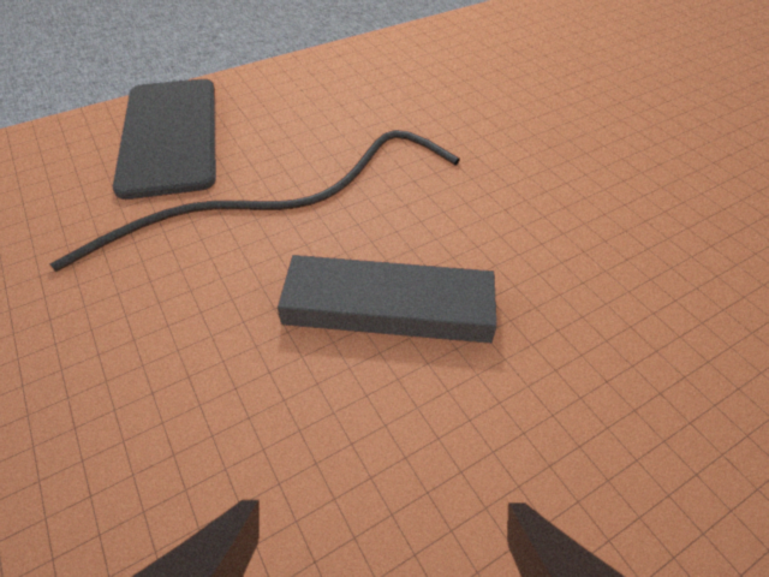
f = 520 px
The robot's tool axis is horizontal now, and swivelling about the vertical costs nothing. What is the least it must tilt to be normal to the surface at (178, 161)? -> 90°
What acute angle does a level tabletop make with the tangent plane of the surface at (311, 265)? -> 0°
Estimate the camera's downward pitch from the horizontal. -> 51°
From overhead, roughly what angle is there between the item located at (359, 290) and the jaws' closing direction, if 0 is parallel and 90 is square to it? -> 5°
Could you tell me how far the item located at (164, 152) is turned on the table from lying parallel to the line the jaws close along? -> 78°
